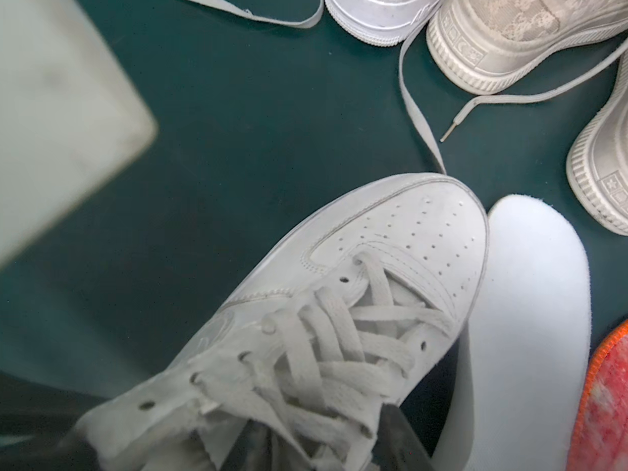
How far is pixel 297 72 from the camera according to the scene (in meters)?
0.248

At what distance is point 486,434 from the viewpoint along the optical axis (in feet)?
0.610

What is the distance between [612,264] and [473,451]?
176 millimetres

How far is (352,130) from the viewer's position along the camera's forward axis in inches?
9.59

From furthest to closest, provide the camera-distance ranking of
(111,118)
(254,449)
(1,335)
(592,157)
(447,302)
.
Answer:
1. (592,157)
2. (111,118)
3. (1,335)
4. (447,302)
5. (254,449)

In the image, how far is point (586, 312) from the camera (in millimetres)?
214

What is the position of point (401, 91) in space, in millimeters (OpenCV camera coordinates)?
(67, -102, 258)

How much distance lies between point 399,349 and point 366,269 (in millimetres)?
30

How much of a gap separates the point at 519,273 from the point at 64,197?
0.280m

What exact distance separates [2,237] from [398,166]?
0.801 feet

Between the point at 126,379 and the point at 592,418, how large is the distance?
0.908ft

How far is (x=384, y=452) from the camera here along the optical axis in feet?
0.278

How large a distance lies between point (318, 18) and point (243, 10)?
0.057 meters

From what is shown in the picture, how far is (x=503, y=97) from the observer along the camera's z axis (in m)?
0.266

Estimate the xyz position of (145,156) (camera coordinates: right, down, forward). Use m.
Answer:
(-0.106, -0.046, 0.216)

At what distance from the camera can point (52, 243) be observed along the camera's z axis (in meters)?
0.194

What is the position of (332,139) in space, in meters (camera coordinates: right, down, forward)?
(0.014, -0.063, 0.240)

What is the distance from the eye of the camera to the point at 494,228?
0.220 meters

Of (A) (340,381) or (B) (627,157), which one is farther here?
(B) (627,157)

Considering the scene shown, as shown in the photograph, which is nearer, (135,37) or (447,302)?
(447,302)

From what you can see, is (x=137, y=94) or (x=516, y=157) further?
(x=516, y=157)

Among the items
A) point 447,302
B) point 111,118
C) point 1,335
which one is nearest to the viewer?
point 447,302

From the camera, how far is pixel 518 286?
8.31 inches
